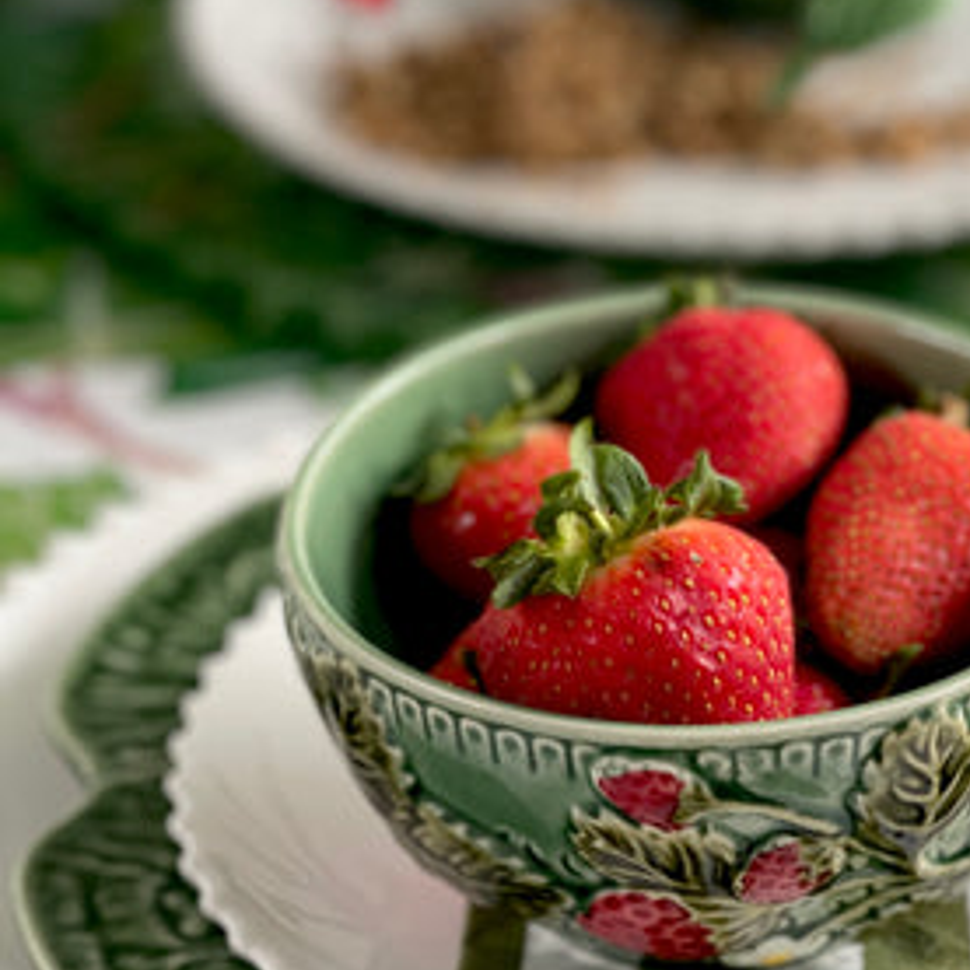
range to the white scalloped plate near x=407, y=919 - 63.2 cm
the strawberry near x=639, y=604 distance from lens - 58.4 cm
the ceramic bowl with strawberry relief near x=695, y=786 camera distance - 56.9 cm
